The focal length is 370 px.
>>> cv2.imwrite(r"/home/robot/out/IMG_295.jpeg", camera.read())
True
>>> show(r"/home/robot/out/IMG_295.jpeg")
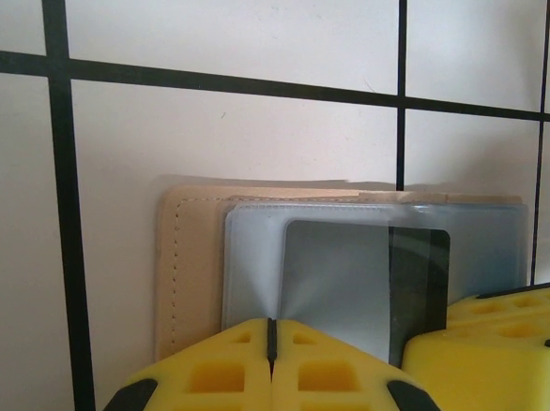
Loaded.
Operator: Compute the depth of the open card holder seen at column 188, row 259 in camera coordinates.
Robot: About 8.7 cm from the camera.
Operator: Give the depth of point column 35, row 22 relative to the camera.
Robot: 6.8 cm, roughly.
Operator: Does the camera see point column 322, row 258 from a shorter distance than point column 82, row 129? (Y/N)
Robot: N
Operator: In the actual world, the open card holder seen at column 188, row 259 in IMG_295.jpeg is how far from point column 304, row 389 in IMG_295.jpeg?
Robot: I'd say 3.8 cm.
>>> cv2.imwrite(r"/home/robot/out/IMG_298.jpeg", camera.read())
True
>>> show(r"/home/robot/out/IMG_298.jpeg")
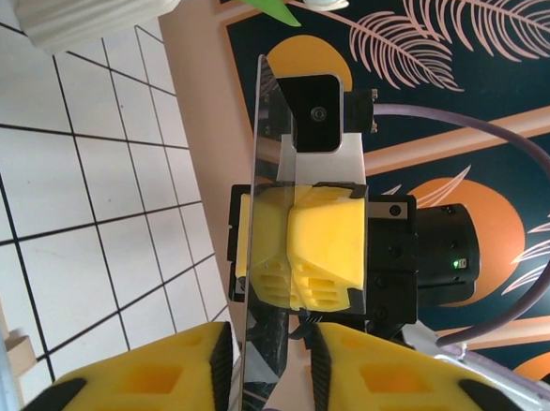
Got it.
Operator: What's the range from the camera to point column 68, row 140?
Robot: Roughly 38.8 cm from the viewpoint.
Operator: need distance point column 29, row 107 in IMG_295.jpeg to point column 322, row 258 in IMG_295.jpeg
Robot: My estimate is 7.8 cm.
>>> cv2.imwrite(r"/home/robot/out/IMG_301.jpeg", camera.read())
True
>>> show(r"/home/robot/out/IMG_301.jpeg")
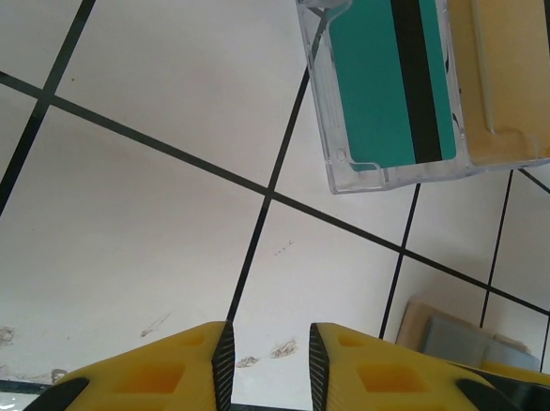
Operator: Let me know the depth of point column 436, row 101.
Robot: Around 15.7 cm.
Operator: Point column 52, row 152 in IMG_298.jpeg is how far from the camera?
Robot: 36.2 cm from the camera.
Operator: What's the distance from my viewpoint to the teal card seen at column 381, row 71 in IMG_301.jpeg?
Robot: The depth is 16.7 cm.
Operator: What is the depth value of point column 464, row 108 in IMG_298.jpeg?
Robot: It's about 64.5 cm away.
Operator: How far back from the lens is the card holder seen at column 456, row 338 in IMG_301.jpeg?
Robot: About 24.4 cm.
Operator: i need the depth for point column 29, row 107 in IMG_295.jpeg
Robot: 6.9 cm.
